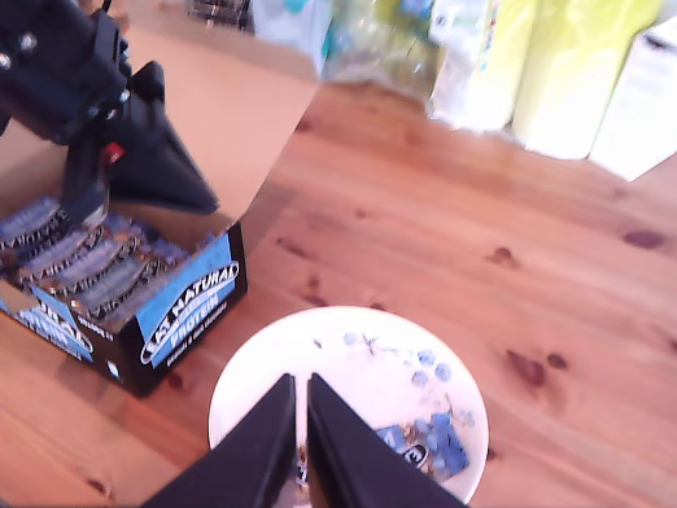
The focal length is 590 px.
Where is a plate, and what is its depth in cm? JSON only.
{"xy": [388, 366], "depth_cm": 46.8}
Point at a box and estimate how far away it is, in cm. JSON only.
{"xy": [240, 91], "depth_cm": 52.6}
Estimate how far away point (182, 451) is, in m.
0.435
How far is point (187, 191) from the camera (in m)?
0.325
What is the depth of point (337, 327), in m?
0.481
